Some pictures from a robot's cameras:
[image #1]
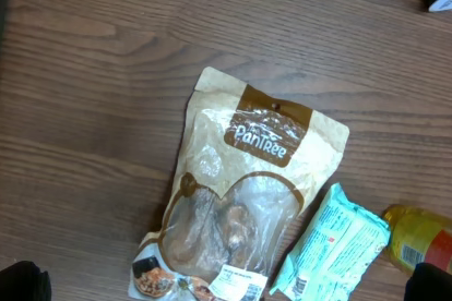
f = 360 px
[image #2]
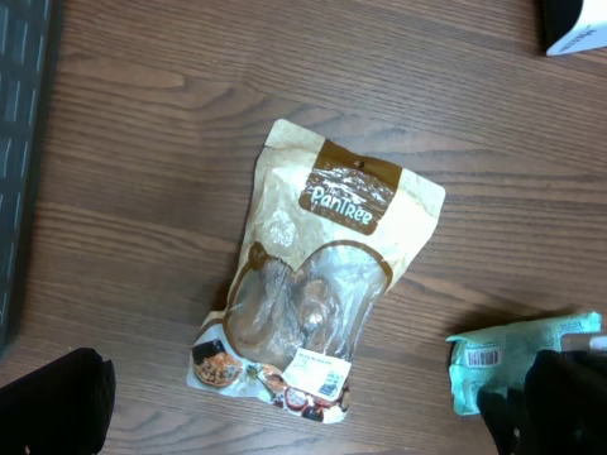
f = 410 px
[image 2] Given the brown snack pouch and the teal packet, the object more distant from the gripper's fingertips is the teal packet.
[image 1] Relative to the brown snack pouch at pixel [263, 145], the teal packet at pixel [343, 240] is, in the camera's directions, 0.08 m right, 0.09 m down and 0.00 m forward.
